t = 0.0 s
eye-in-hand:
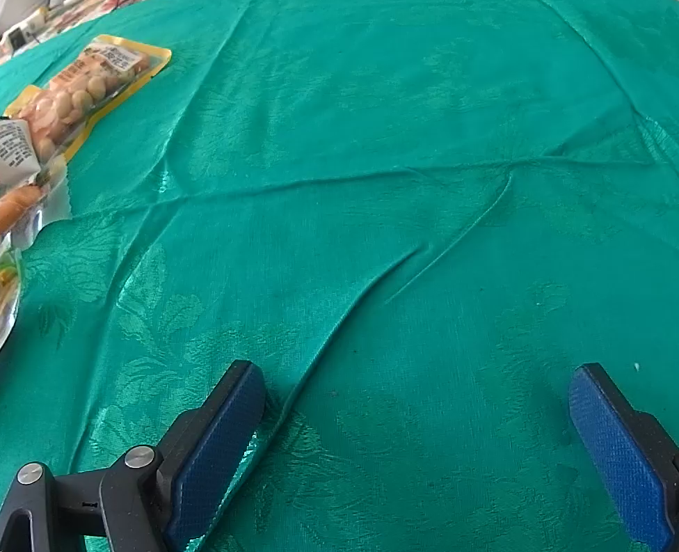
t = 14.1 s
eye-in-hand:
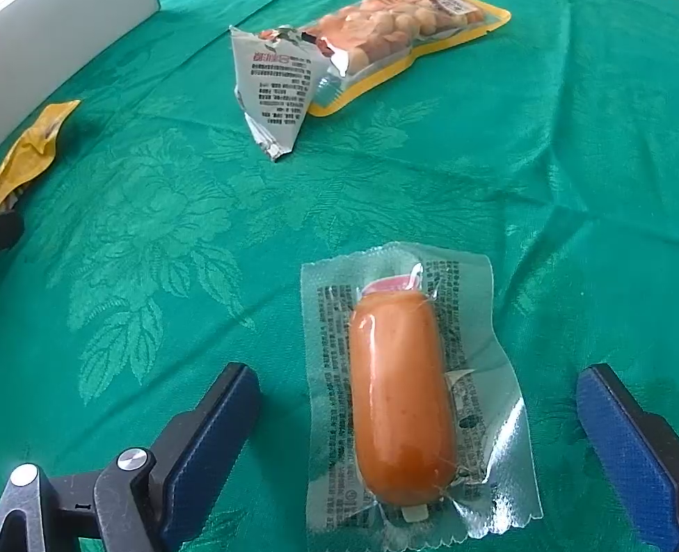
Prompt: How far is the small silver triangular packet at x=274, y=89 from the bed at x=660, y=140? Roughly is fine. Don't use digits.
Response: eighteen centimetres

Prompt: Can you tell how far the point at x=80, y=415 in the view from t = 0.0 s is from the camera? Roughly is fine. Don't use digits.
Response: thirteen centimetres

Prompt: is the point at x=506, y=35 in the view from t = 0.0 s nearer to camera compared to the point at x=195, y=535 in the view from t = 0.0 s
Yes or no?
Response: no

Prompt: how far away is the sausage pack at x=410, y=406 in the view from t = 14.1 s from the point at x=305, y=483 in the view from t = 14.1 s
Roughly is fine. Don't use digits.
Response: four centimetres

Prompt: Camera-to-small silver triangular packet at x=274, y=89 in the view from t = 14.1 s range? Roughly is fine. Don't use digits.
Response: eighteen centimetres

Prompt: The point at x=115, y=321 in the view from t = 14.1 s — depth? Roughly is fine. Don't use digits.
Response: fifteen centimetres

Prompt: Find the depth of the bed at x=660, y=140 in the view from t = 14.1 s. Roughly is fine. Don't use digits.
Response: fifteen centimetres

